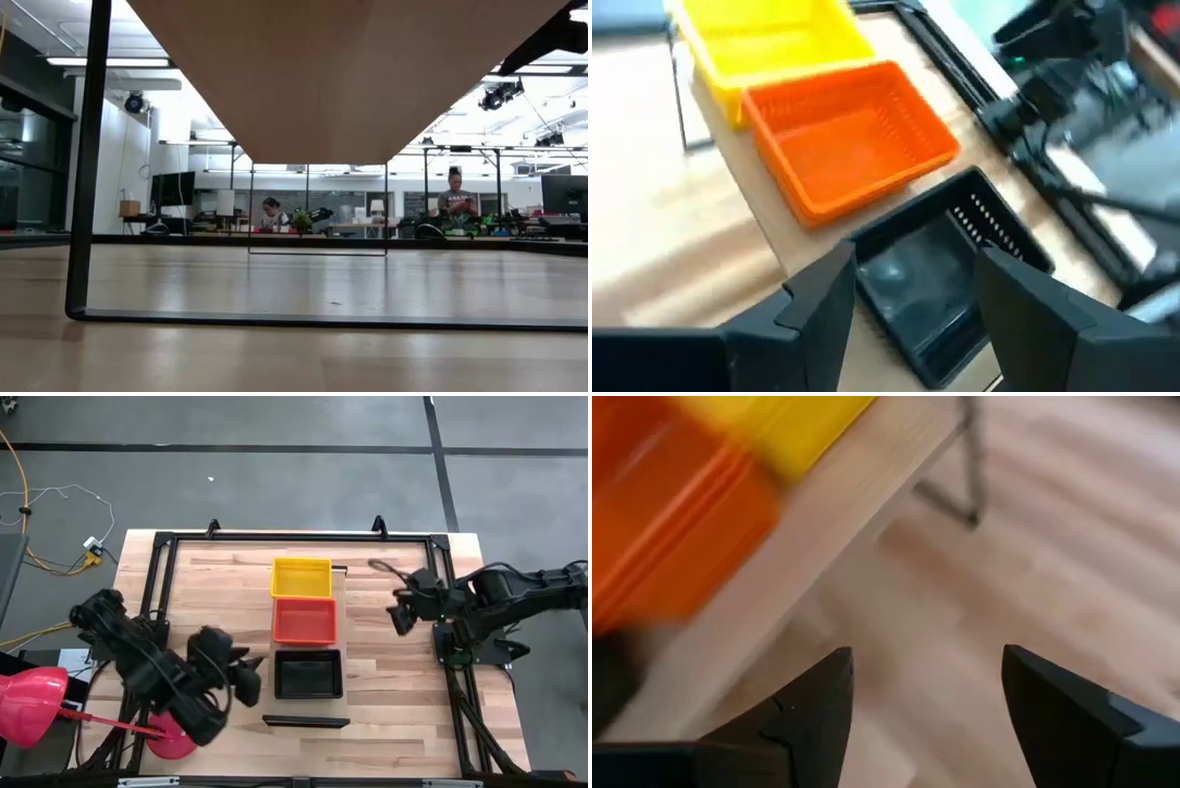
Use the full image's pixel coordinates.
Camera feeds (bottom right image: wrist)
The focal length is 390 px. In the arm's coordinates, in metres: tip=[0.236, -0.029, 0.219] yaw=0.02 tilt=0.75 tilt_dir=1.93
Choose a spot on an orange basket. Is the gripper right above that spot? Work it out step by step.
Orange basket: at (618, 514)
Going straight down, the gripper lands at: (989, 709)
Offset right in the image: about -0.235 m
Offset up in the image: about 0.125 m
Image right, in the arm's axes = (cos(yaw), sin(yaw)) = (cos(0.02), sin(0.02)) = (1.000, 0.020)
Image up, in the arm's axes = (-sin(yaw), cos(yaw)) = (-0.020, 1.000)
Move = offset right * image right + offset up * image up = -0.235 * (1.000, 0.020) + 0.125 * (-0.020, 1.000) = (-0.237, 0.120) m
Target = tip + move = (0.236, -0.029) + (-0.237, 0.120) = (-0.001, 0.091) m
Distance to move = sqrt((-0.237)^2 + 0.120^2) = 0.266 m
Lined up (within 0.02 m)? 0.266 >= 0.02, so no
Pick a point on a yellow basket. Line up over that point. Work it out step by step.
Yellow basket: at (783, 420)
Going straight down, the gripper lands at: (989, 709)
Offset right in the image: about -0.081 m
Offset up in the image: about 0.137 m
Image right, in the arm's axes = (cos(yaw), sin(yaw)) = (cos(0.02), sin(0.02)) = (1.000, 0.020)
Image up, in the arm's axes = (-sin(yaw), cos(yaw)) = (-0.020, 1.000)
Move = offset right * image right + offset up * image up = -0.081 * (1.000, 0.020) + 0.137 * (-0.020, 1.000) = (-0.084, 0.135) m
Target = tip + move = (0.236, -0.029) + (-0.084, 0.135) = (0.152, 0.106) m
Distance to move = sqrt((-0.084)^2 + 0.135^2) = 0.159 m
Lined up already (within 0.02 m)? 0.159 >= 0.02, so no
